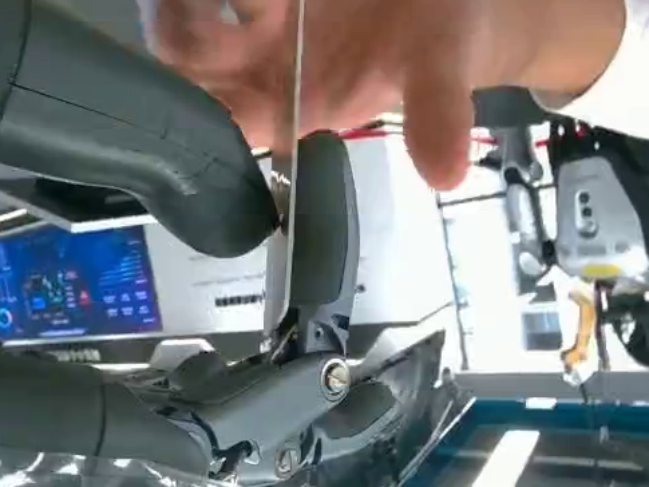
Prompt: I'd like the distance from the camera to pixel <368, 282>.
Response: about 563.5 cm

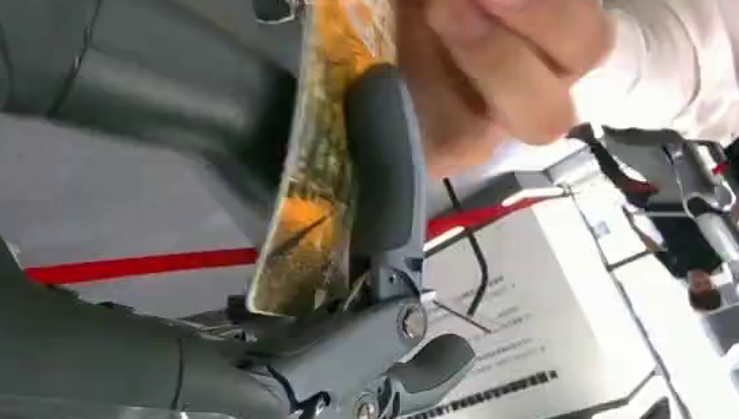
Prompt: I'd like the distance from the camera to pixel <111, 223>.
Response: about 292.1 cm

